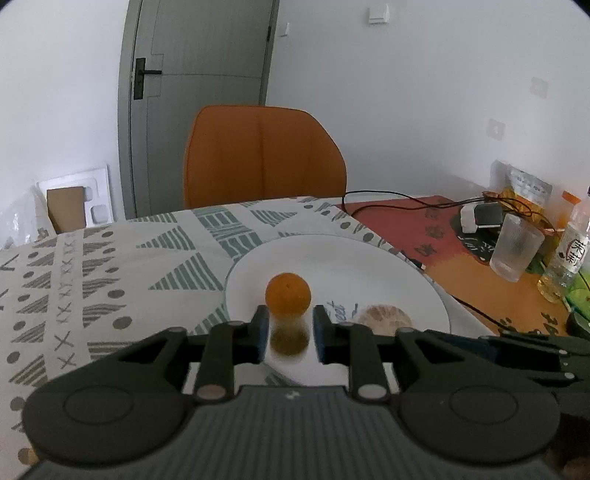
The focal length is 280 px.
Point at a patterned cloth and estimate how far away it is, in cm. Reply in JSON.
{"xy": [80, 295], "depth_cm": 21.9}
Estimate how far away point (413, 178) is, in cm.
86.2
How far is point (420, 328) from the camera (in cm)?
23.3
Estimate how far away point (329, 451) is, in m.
0.041
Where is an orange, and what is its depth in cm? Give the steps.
Position in the image: (287, 297)
Edge pixels: (265, 296), (311, 296)
Size in pixels = 311 − 265 = 46 px
Real size ≈ 4.0 cm
Distance from the camera = focal length × real size / size in pixels = 280 × 4.0 / 46 = 24.3 cm
